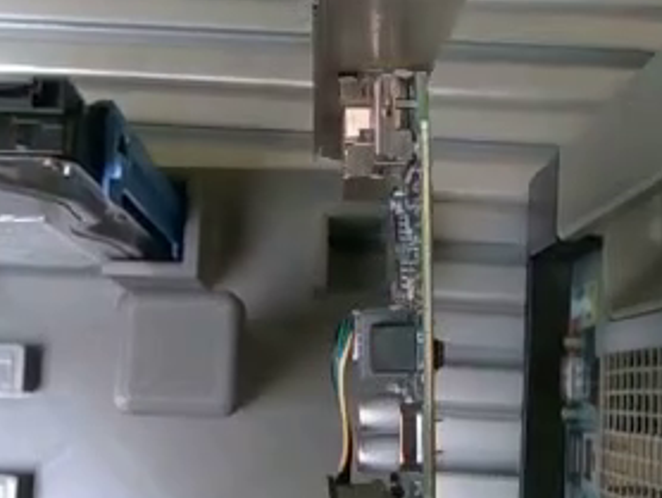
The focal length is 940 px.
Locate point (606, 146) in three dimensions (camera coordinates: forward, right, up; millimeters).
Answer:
(264, 76, 28)

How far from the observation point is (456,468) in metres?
0.352

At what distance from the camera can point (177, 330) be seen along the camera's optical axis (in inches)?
8.36

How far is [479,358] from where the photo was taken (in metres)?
0.358

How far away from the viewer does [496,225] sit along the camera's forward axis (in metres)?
0.365

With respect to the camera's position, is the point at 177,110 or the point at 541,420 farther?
the point at 177,110

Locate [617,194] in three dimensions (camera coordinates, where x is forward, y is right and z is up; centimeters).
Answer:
(25.2, 7.6, 1.4)

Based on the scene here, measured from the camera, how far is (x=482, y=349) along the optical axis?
1.175ft

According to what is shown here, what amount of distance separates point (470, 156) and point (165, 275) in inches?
5.11

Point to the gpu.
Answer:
[413, 258]

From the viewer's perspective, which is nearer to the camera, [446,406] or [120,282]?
[120,282]

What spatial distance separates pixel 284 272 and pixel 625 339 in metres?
0.132

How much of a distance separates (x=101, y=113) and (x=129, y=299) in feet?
0.166

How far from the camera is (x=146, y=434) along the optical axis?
34.8 centimetres

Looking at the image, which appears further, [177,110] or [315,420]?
[177,110]

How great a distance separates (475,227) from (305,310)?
7.3 centimetres

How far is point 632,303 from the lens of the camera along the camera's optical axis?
273 millimetres

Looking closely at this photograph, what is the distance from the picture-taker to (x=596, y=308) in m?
0.312
